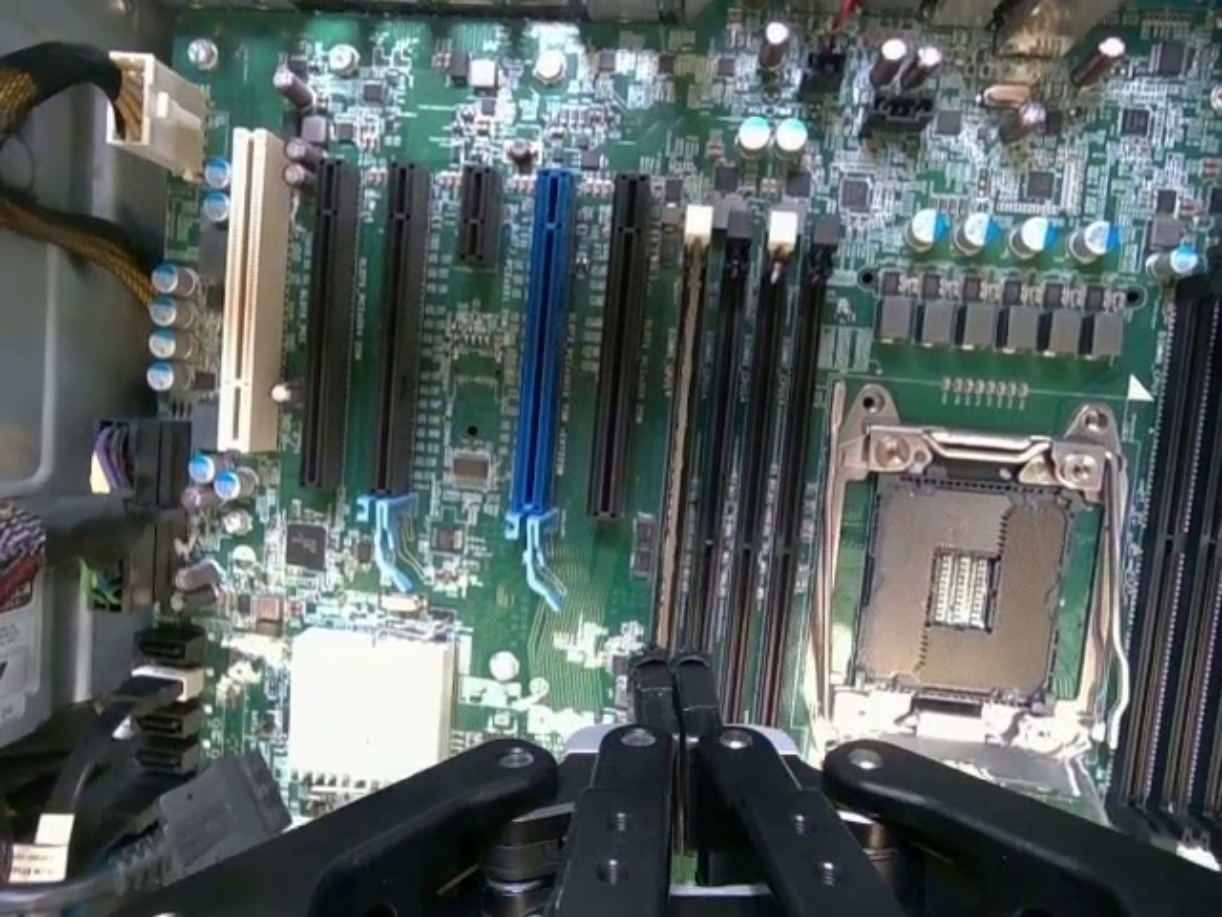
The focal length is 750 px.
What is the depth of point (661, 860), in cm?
7.8
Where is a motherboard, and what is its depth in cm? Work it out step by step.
Pixel: (736, 333)
Opposite edges: (163, 408), (1158, 410)
Span in pixels = √((1158 - 163)² + (410 - 408)²) = 995 px
True span ≈ 27.3 cm
Depth = focal length · true span / span in pixels = 750 · 27.3 / 995 = 20.6 cm
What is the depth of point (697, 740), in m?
0.118
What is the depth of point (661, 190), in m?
0.201
